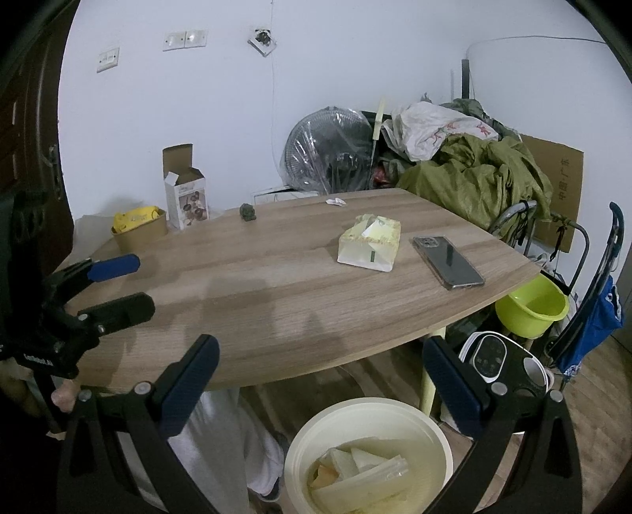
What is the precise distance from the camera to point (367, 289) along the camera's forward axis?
345 millimetres

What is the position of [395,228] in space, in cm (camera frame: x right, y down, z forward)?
(13.1, -6.2, 40.5)

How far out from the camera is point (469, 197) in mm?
611

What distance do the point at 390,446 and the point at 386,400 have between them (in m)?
0.132

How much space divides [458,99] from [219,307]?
1.709 metres

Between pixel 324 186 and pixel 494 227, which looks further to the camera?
pixel 324 186

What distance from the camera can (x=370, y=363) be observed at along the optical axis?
1.041m

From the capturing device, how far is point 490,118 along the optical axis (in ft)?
3.318

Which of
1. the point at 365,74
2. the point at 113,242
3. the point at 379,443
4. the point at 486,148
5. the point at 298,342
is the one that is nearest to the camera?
the point at 298,342

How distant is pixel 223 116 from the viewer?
0.726 meters

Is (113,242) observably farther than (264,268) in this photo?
Yes

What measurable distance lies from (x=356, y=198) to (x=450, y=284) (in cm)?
47.7

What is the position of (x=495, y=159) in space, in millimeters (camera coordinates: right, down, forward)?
(617, -369, 631)

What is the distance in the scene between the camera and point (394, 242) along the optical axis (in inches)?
14.50

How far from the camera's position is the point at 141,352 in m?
0.232

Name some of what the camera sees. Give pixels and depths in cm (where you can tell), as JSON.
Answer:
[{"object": "green basin", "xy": [531, 307]}, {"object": "tissue pack", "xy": [369, 247], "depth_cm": 36.7}, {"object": "phone", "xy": [448, 262], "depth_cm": 37.8}, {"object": "cream trash bucket", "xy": [371, 407], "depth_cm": 31.7}, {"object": "yellow bag", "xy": [135, 217], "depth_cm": 48.8}, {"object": "white carton", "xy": [187, 200], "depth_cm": 53.9}]

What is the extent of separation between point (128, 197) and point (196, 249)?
521 millimetres

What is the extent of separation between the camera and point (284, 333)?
278 millimetres
